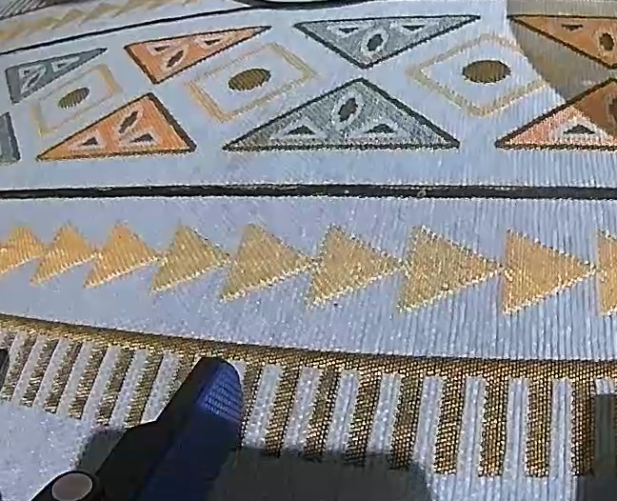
nearer the camera? the point at (531, 188) or the point at (75, 36) point at (531, 188)
Which sits in front relative to the camera, the point at (425, 14) or the point at (18, 381)? point at (18, 381)
Which is farther from the spot the photo was taken from, the point at (502, 385) or the point at (104, 293)? point at (104, 293)
What's the depth of the point at (173, 310) in this frame? Measure in centimetres. 17.7
What's the spatial distance between the point at (425, 14) and the point at (502, 385)? Measure in centimetres. 18.2
The point at (18, 381) from the point at (173, 310), distance? Measure in centimetres. 6.1
